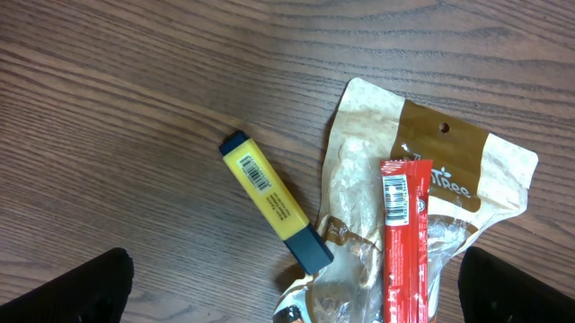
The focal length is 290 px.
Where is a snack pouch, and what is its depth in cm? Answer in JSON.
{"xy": [386, 128], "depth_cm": 20.5}
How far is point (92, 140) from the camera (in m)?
0.216
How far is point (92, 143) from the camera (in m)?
0.217
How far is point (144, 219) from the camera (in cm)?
23.0
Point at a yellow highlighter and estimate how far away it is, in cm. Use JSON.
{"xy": [246, 161], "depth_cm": 20.7}
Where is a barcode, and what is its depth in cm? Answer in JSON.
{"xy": [396, 196], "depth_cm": 18.7}
